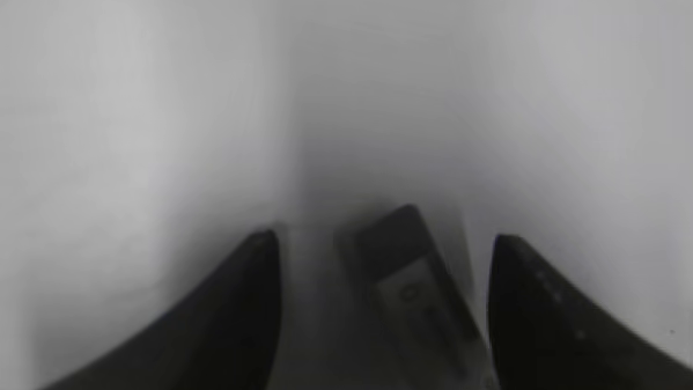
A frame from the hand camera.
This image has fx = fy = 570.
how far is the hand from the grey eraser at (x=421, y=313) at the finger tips 0.9cm from the fingertips.
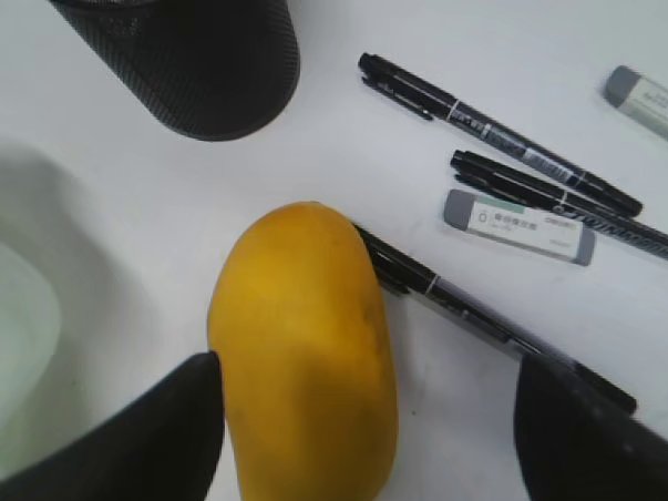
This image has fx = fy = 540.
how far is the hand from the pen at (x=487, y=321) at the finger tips 11.7cm from the fingertips.
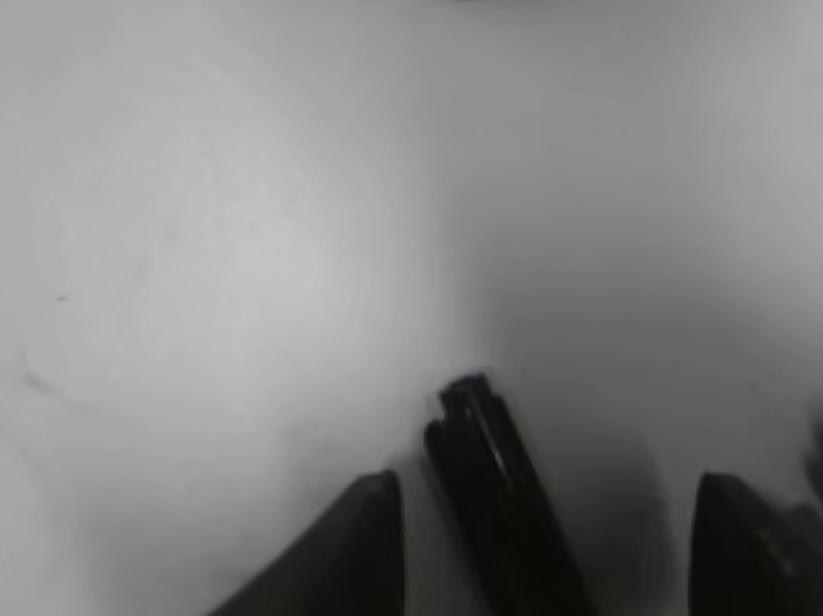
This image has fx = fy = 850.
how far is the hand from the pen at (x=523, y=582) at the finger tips 1.3cm from the fingertips.
